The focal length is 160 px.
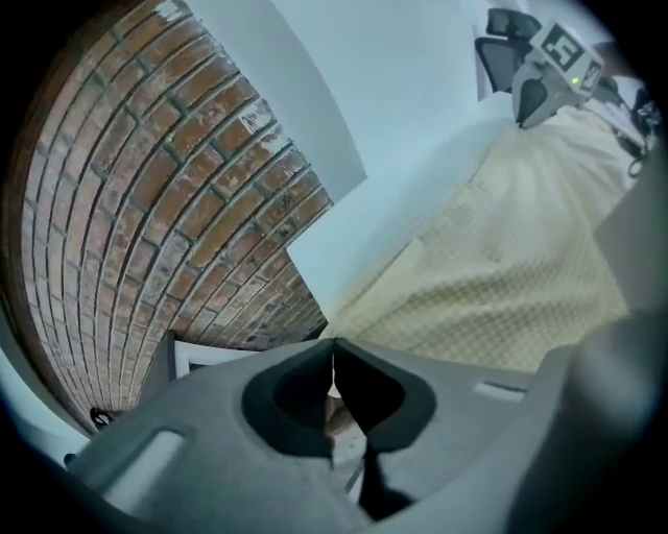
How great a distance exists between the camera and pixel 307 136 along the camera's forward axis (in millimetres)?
221

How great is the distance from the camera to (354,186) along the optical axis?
248mm

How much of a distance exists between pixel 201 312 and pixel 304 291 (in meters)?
0.35

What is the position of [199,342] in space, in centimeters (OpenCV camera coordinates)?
(-47.8, 28.8, 43.1)

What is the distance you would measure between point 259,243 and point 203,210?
0.501 feet

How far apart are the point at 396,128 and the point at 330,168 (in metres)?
0.13

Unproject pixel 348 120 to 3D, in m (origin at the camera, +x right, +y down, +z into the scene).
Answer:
(0.017, -0.158, 0.138)

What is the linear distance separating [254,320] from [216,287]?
215 millimetres

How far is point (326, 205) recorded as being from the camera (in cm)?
41.6

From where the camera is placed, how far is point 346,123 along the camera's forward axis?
14.0 cm

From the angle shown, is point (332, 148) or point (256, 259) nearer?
point (332, 148)

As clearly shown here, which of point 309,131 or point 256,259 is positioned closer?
point 309,131

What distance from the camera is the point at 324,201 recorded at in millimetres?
405

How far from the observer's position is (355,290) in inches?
5.53

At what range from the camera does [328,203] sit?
0.42m

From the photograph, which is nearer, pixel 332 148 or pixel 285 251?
pixel 332 148

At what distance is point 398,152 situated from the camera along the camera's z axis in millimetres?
196
